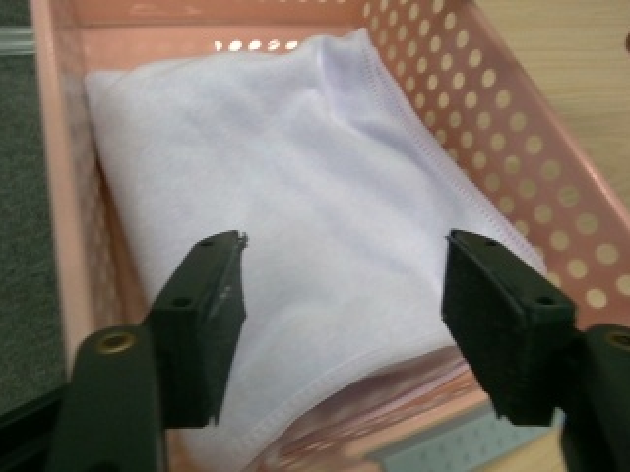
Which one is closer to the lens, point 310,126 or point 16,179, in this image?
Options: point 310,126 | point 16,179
point 310,126

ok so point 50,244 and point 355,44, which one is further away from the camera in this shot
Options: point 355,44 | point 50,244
point 50,244

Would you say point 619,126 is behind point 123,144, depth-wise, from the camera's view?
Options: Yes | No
Yes

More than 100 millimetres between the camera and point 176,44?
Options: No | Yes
Yes

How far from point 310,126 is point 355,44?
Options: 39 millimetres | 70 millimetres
70 millimetres

